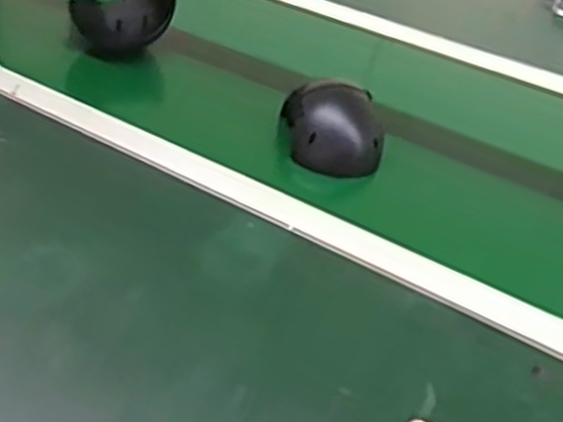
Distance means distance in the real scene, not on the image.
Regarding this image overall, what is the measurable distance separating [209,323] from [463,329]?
209 mm

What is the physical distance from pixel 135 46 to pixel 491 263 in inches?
20.53

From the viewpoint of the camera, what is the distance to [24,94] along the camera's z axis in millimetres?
849

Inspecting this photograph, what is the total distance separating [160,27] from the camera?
0.957 meters

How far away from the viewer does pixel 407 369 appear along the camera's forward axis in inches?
26.31

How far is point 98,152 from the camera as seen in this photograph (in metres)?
0.771

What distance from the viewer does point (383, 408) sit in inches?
25.05

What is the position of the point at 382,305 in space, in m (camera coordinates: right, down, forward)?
(0.078, 0.078, 0.709)

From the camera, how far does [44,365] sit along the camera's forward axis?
0.589m

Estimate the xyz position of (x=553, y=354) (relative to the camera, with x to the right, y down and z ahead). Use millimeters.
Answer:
(209, 112, 716)

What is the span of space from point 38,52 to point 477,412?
3.478 ft

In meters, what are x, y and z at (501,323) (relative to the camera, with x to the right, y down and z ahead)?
(0.176, 0.092, 0.736)

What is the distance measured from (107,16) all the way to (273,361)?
478 mm

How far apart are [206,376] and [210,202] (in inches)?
7.40

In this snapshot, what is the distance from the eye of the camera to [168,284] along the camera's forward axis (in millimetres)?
678

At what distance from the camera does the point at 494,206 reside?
1.061 m

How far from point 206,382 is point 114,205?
0.655 ft

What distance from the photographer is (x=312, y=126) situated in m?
0.840
